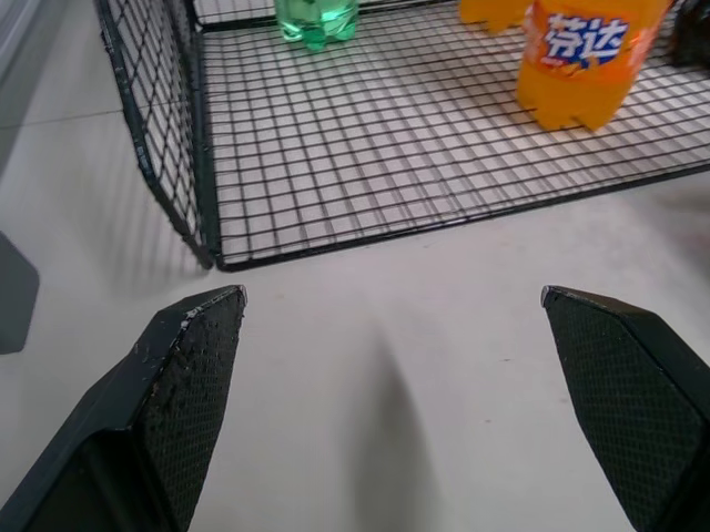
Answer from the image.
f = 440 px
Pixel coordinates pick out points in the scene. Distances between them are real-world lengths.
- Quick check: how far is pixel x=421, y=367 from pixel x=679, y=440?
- 102 mm.
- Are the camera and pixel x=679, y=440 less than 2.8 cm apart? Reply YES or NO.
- NO.
